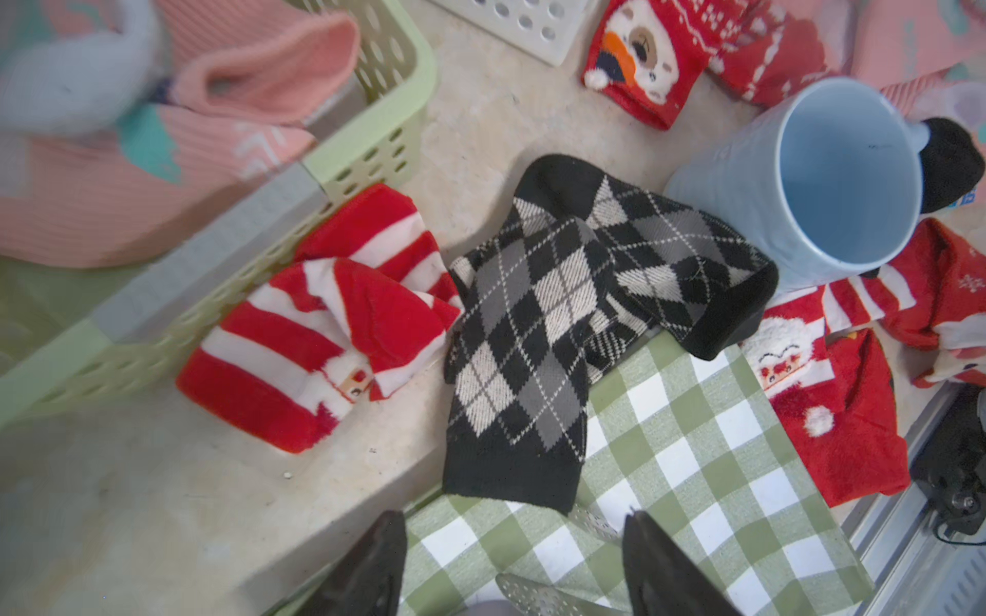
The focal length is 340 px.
The left/right gap between the gripper fingers and the red striped sock near [331, 341] measures 8.9 cm to the left.
Getting the TCP in line with the black-and-grey argyle sock near [539, 331] takes 1.7 cm to the right and 0.8 cm up.
The TCP, moving up or down in the tool frame to center on the red striped sock near [331, 341], needs to go 0.2 cm up.
The remaining forward travel before the fingers are even with the red striped sock near [331, 341] is 9.2 cm.
The black-and-grey argyle sock near [539, 331] appears at a camera distance of 17.2 cm.
